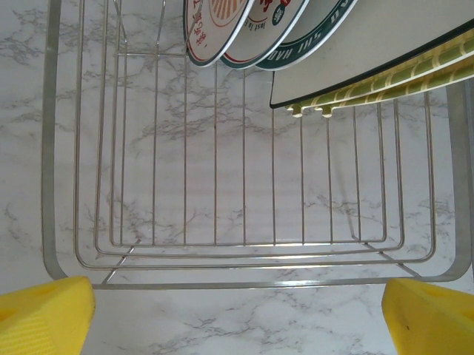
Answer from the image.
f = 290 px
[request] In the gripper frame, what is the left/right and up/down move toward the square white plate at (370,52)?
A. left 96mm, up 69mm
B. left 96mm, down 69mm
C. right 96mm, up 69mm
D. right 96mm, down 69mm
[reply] C
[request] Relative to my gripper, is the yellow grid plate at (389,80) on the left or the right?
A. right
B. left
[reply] A
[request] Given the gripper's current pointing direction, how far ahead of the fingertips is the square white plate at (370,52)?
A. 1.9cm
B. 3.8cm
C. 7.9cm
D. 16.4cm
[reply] D
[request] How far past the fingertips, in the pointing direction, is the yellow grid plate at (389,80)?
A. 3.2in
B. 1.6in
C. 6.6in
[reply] C
